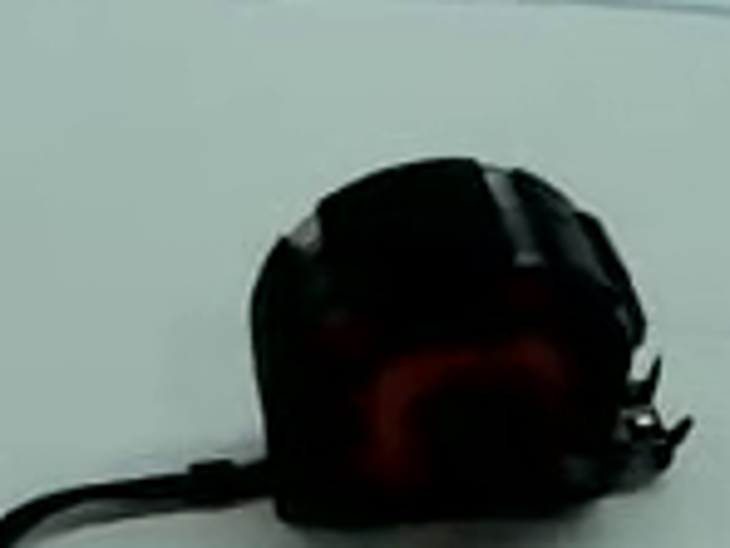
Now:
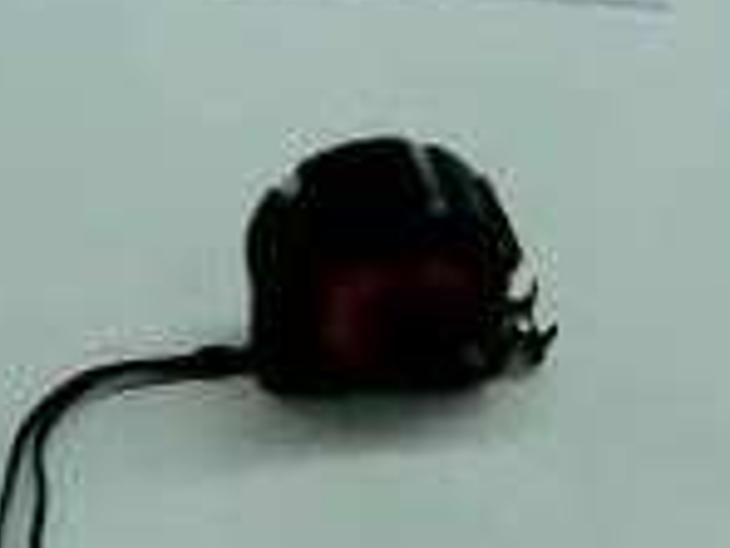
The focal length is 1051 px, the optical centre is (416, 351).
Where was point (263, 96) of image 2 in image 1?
[301, 124]
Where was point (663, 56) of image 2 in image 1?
out of view
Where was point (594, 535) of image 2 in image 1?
out of view
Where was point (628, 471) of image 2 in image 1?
out of view
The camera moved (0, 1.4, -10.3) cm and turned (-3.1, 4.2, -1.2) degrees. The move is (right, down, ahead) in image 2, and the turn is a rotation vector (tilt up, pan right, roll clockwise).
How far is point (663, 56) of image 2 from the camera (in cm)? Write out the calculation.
Same point in image 1: out of view, so can't triangulate
Depth by eye ≈ 59.7 cm
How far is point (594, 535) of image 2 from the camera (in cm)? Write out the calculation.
Same point in image 1: out of view, so can't triangulate
Depth by eye ≈ 34.9 cm
